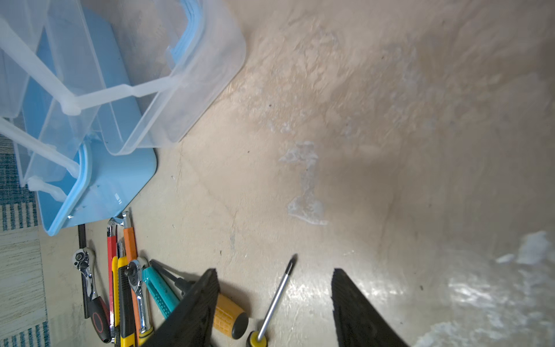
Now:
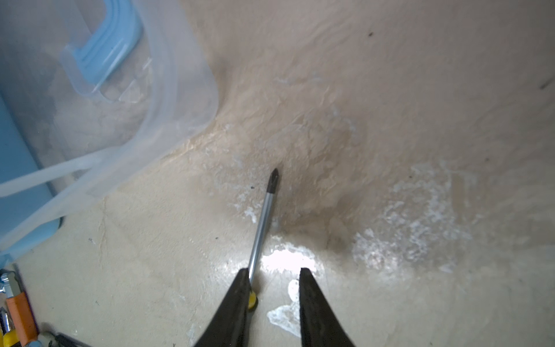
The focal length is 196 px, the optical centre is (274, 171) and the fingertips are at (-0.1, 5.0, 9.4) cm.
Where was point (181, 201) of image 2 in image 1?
[225, 131]
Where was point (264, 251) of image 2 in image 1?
[281, 152]
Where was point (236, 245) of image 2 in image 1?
[261, 152]
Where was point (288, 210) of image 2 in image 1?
[295, 114]
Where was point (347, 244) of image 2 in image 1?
[341, 128]
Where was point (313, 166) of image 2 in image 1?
[310, 75]
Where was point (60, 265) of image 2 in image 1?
[154, 201]
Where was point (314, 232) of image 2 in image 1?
[315, 126]
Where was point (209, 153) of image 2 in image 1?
[242, 90]
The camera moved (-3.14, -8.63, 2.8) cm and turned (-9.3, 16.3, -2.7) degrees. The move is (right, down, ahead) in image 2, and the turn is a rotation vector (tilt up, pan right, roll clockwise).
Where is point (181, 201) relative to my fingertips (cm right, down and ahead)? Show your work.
In image 1: (225, 131)
Lens distortion: small
Corrected for the turn = (225, 131) rotated by (9.3, -16.3, 2.7) degrees = (158, 84)
Shift in y = 84 − 201 = -117 px
Pixels from centre = 84 − 171 = -87 px
Depth = (focal length × move down − pixels from centre × move ahead) / shift = (196 × (-8.63) − (-87) × 2.8) / (-117) = (-1691.48 − (-243.6)) / (-117) = -1447.88 / (-117) = 12.4 cm
Right of the camera = (x − centre x) × depth / focal length = (181 − 274) × 12.4 / 196 = -5.9 cm
Down from the camera = (y − centre y) × depth / focal length = (201 − 171) × 12.4 / 196 = 1.9 cm
Offset = (right, down, depth) − fingertips = (-5.9, 1.9, 12.4) − (-0.1, 5.0, 9.4) = (-5.8, -3.1, 3.0) cm
Between the fingers? no
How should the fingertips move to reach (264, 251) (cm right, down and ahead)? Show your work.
In image 1: (281, 152)
Lens distortion: small
Corrected for the turn = (281, 152) rotated by (9.3, -16.3, 2.7) degrees = (225, 117)
Shift in y = 117 − 251 = -134 px
Pixels from centre = 117 − 171 = -54 px
Depth = (focal length × move down − pixels from centre × move ahead) / shift = (196 × (-8.63) − (-54) × 2.8) / (-134) = (-1691.48 − (-151.2)) / (-134) = -1540.28 / (-134) = 11.5 cm
Right of the camera ≈ -0.6 cm
Down from the camera ≈ 4.4 cm
Offset = (right, down, depth) − fingertips = (-0.6, 4.4, 11.5) − (-0.1, 5.0, 9.4) = (-0.5, -0.6, 2.1) cm
Between the fingers? no
